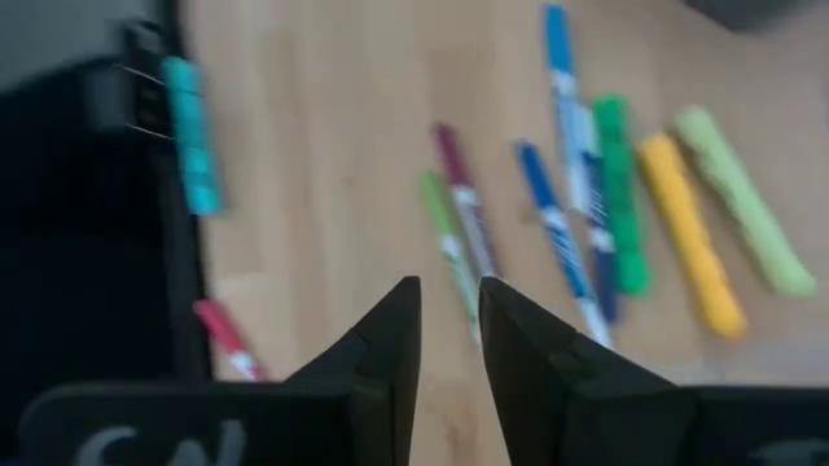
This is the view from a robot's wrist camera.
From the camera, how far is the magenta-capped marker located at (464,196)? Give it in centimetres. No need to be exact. From where the picture was taken, the magenta-capped marker located at (464,196) is about 27 cm away.
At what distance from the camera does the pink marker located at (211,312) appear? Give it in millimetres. The pink marker located at (211,312) appears at a camera distance of 293 mm.
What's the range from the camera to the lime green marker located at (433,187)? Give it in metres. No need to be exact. In camera coordinates, the lime green marker located at (433,187) has a depth of 0.28 m.
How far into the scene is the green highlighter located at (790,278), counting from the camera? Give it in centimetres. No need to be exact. Looking through the camera, the green highlighter located at (790,278) is about 23 cm away.
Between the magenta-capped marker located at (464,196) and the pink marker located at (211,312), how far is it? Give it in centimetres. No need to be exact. In the real scene, the pink marker located at (211,312) and the magenta-capped marker located at (464,196) are separated by 19 cm, point to point.
